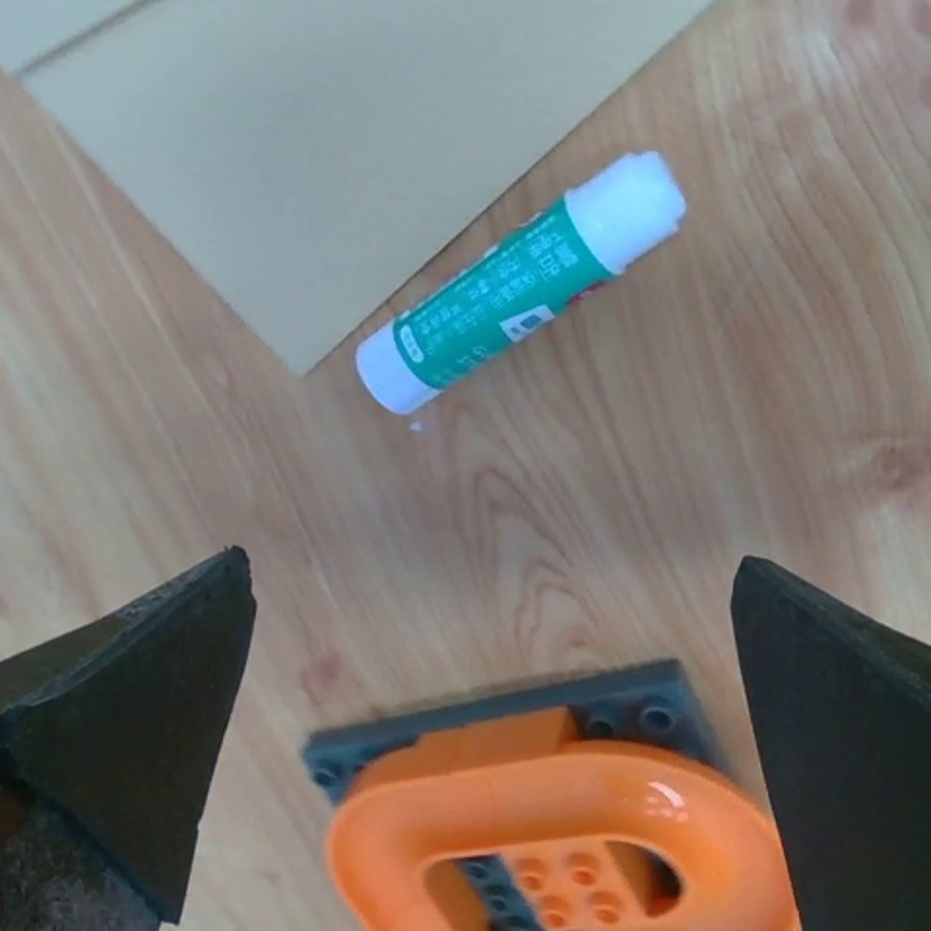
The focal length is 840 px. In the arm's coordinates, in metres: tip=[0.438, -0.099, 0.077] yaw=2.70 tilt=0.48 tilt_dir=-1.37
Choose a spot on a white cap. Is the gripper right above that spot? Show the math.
White cap: at (627, 204)
Spot straight below the gripper: (571, 426)
Gap right in the picture: about 0.011 m
Gap up in the picture: about 0.056 m
Picture right, in the arm's axes = (cos(yaw), sin(yaw)) = (cos(2.70), sin(2.70)) = (-0.904, 0.427)
Picture up, in the arm's axes = (-sin(yaw), cos(yaw)) = (-0.427, -0.904)
Move = gap right * picture right + gap up * picture up = 0.011 * (-0.904, 0.427) + 0.056 * (-0.427, -0.904) = (-0.034, -0.046) m
Goal = tip + move = (0.438, -0.099) + (-0.034, -0.046) = (0.404, -0.145) m
Distance to move = sqrt((-0.034)^2 + (-0.046)^2) = 0.057 m
Lined up (within 0.02 m)? 0.057 >= 0.02, so no
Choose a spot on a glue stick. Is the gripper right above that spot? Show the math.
Glue stick: at (575, 247)
Spot straight below the gripper: (571, 426)
Gap right in the picture: about 0.003 m
Gap up in the picture: about 0.048 m
Picture right, in the arm's axes = (cos(yaw), sin(yaw)) = (cos(2.70), sin(2.70)) = (-0.904, 0.427)
Picture up, in the arm's axes = (-sin(yaw), cos(yaw)) = (-0.427, -0.904)
Move = gap right * picture right + gap up * picture up = 0.003 * (-0.904, 0.427) + 0.048 * (-0.427, -0.904) = (-0.023, -0.042) m
Goal = tip + move = (0.438, -0.099) + (-0.023, -0.042) = (0.415, -0.141) m
Distance to move = sqrt((-0.023)^2 + (-0.042)^2) = 0.048 m
Lined up (within 0.02 m)? 0.048 >= 0.02, so no
